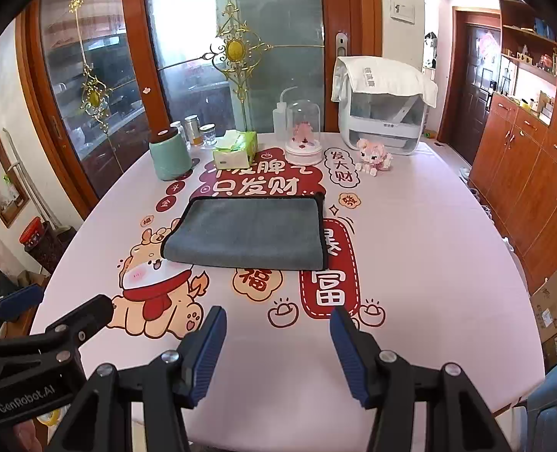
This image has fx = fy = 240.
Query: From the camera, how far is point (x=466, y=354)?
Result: Looks like 23.2 centimeters.
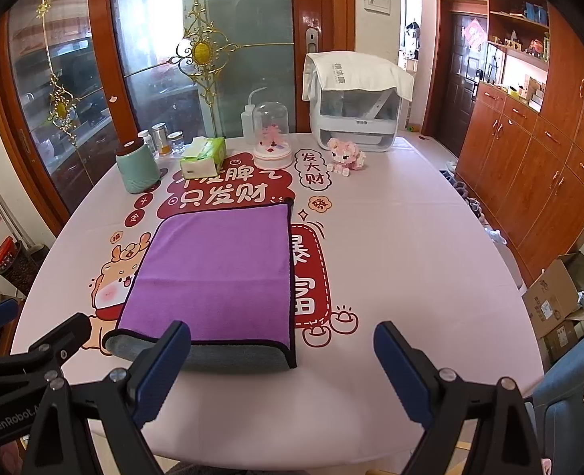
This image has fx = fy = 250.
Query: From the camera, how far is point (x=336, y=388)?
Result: Looks like 26.5 centimeters.
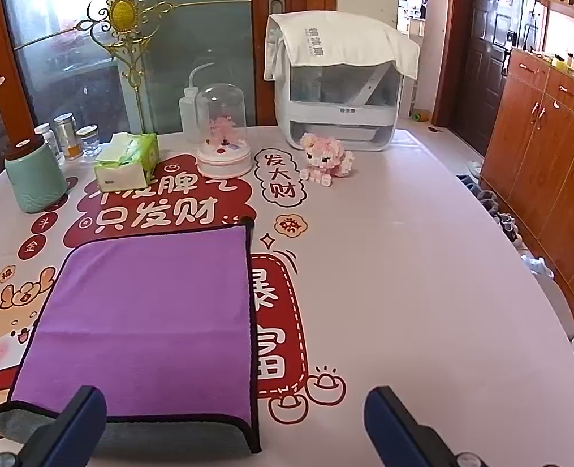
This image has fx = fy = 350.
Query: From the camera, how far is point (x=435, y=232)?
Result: Looks like 55.0 centimeters.
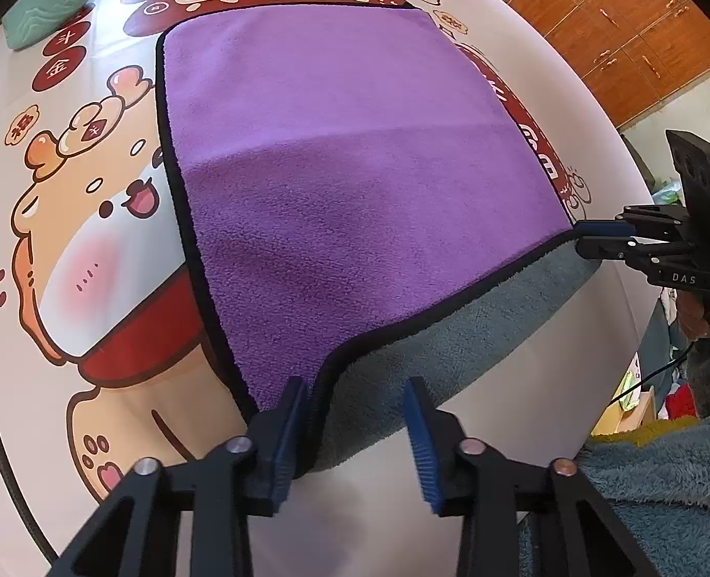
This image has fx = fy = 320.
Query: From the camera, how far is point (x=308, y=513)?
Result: Looks like 11.9 centimeters.
